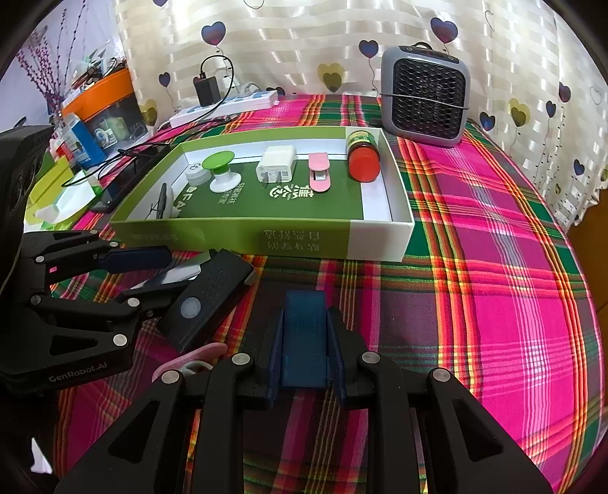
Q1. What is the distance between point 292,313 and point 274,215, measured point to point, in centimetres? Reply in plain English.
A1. In the real scene, point 292,313 and point 274,215 are separated by 9.3cm, point to point.

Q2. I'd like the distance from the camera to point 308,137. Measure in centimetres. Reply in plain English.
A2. In camera coordinates, point 308,137 has a depth of 22.4cm.

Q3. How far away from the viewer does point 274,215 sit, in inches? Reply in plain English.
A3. Along the camera's viewing axis, point 274,215 is 7.2in out.

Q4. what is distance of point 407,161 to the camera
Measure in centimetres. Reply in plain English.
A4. The depth of point 407,161 is 22.6cm.

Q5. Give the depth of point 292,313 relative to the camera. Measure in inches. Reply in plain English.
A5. Point 292,313 has a depth from the camera of 4.5in.

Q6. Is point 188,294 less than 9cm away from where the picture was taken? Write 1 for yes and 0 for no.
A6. 0

